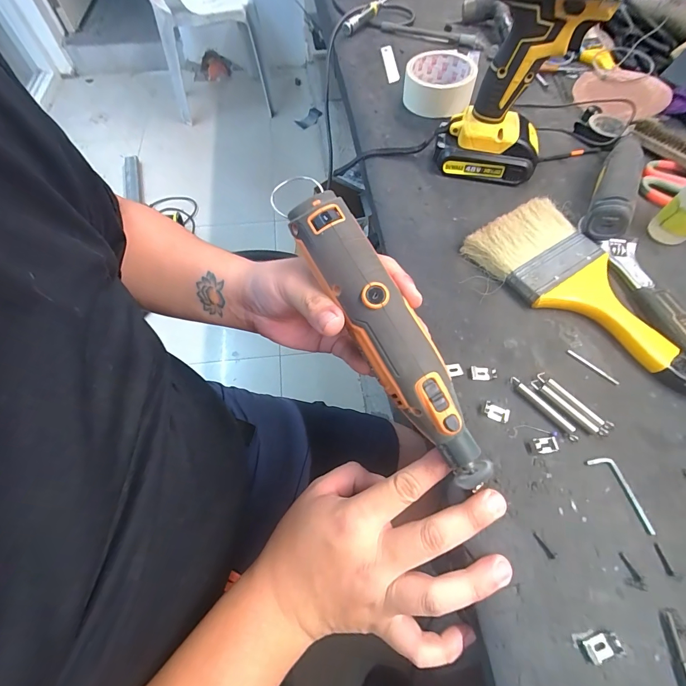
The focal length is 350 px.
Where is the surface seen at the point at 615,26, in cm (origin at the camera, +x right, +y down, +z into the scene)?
(43.7, -50.8, 55.6)

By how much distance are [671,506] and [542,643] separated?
0.445 feet

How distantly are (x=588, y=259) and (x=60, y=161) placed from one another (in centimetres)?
43.0

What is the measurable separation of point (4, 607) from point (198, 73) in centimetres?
239.5

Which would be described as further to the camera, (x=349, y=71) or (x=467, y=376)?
(x=349, y=71)

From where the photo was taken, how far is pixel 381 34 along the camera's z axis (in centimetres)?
57.2

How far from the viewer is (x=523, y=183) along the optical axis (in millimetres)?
402

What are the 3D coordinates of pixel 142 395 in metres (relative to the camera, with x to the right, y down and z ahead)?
(-0.139, 0.036, 0.240)

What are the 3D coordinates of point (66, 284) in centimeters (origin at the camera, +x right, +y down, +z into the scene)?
(-15.3, -3.2, 19.2)

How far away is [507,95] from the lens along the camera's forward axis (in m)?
0.341

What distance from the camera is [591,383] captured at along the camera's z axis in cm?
29.2

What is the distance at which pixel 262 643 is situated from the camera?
239mm

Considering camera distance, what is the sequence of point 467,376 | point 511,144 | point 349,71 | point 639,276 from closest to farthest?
1. point 467,376
2. point 639,276
3. point 511,144
4. point 349,71

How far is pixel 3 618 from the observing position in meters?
0.155

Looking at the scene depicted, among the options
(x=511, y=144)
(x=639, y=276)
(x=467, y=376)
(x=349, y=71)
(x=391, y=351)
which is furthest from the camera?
(x=349, y=71)

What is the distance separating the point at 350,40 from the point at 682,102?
0.484 meters

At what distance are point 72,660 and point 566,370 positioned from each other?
1.273 feet

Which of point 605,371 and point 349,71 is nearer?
point 605,371

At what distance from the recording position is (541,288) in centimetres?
31.5

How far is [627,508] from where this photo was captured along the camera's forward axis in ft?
0.810

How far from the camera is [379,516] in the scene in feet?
0.796

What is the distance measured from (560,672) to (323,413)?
368 mm

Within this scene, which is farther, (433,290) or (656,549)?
(433,290)
